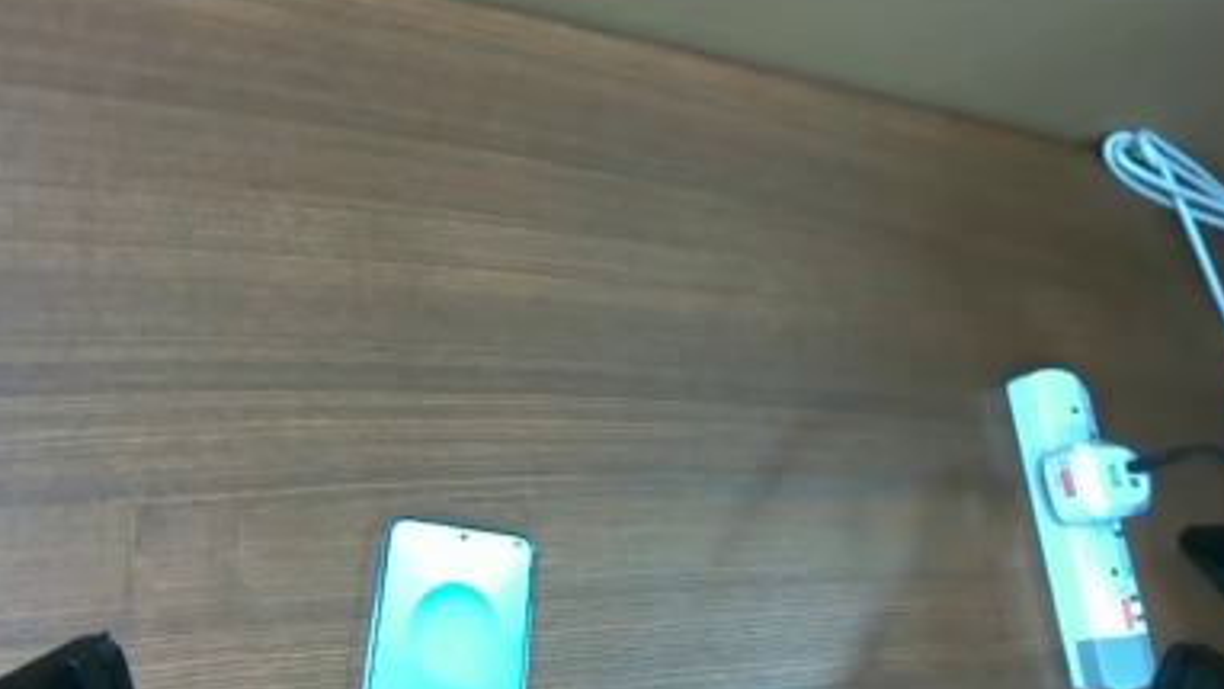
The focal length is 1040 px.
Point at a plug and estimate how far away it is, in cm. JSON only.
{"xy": [1097, 495], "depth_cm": 62.7}
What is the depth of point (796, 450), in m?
0.586
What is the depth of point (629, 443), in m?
0.534
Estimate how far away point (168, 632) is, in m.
0.399
